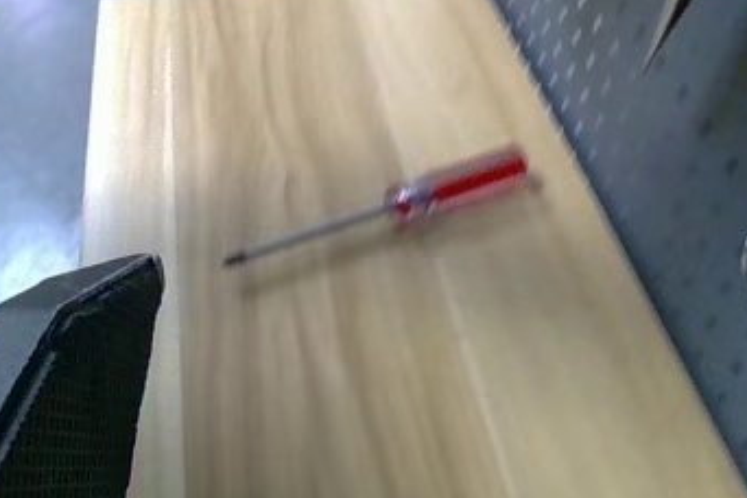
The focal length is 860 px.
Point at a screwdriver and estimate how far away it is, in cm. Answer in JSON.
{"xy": [492, 173], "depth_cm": 49.3}
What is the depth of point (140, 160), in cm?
51.9
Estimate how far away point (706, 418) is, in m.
0.390
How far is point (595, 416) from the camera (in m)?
0.389
